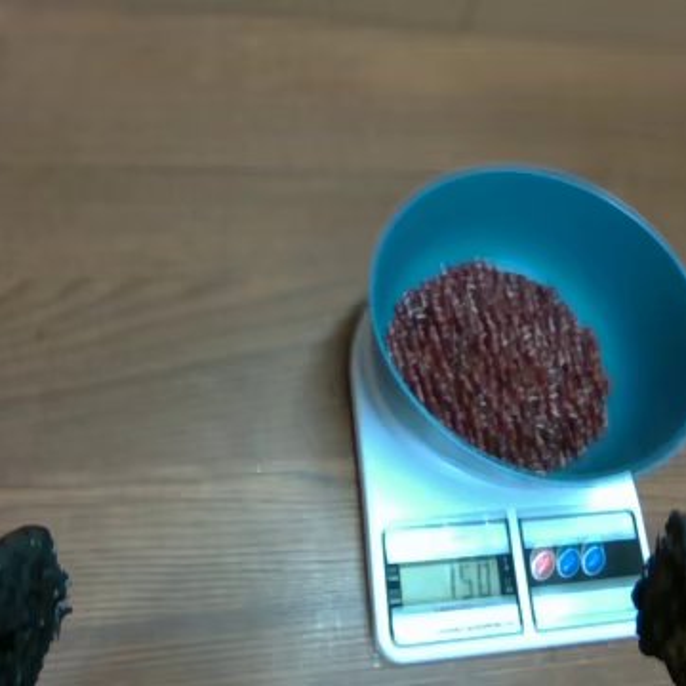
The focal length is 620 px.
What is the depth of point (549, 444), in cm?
31.5
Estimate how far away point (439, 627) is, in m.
0.301
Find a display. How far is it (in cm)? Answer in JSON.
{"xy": [460, 580], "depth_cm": 31.0}
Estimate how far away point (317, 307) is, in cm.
38.7
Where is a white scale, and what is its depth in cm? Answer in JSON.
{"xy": [505, 549], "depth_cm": 31.9}
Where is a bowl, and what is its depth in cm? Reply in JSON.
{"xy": [523, 218], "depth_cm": 34.9}
